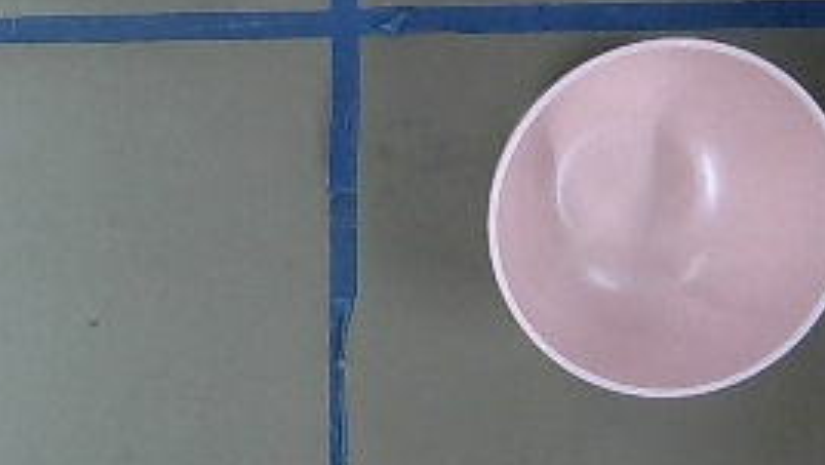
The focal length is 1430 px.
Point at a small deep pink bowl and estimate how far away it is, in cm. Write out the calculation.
Pixel: (666, 217)
Edge pixels: (671, 38), (671, 395)
Size in the image = 395 - 38 = 357 px
Actual size ~ 12.2 cm
Distance from the camera = focal length * actual size / size in the image = 1430 * 12.2 / 357 = 48.9 cm
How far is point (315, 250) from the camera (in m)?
0.526
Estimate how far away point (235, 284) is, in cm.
52.7
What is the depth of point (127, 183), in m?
0.521
